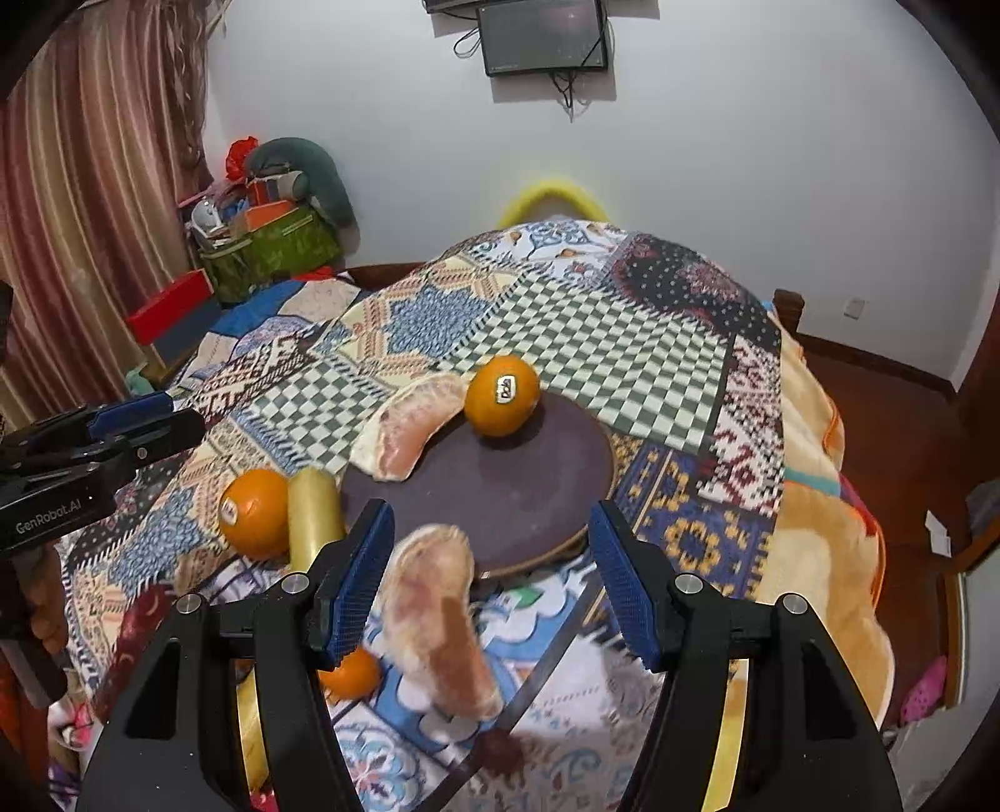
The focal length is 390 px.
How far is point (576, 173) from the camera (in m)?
1.10
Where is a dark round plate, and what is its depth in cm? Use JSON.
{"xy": [500, 493], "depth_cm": 25.6}
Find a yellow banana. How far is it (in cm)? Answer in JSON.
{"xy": [314, 516], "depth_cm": 20.9}
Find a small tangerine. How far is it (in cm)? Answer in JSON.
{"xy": [352, 675], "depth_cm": 15.2}
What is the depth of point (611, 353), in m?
0.37
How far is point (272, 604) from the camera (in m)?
0.06
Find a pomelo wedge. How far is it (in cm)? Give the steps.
Position in the image: (409, 428)
Edge pixels: (385, 403), (430, 438)
Span in pixels = √((430 − 385)² + (438 − 403)²) = 57 px
Real span ≈ 4.7 cm
Distance = focal length × real span / span in pixels = 390 × 4.7 / 57 = 32.2 cm
